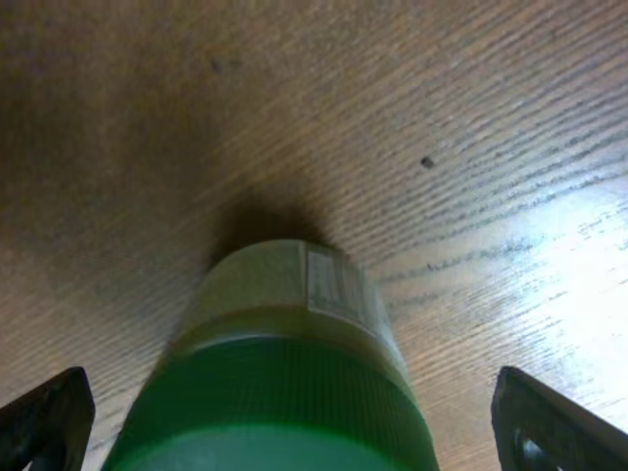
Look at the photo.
Prompt: Compute the distance from the fingertips to the jar at <287, 353>. Give it in cm.
Response: 2.1 centimeters

